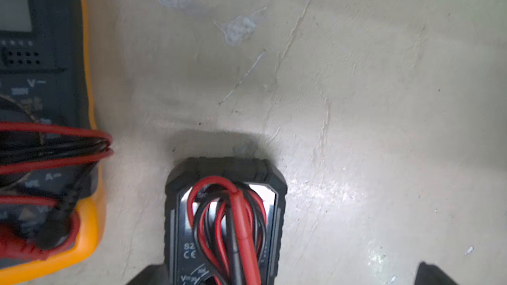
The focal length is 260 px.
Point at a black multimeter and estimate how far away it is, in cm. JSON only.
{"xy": [177, 247], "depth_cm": 14.0}
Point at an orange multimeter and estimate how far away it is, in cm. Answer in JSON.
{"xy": [3, 106], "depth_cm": 10.1}
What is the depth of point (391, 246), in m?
0.21
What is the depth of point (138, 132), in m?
0.15
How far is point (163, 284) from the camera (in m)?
0.10
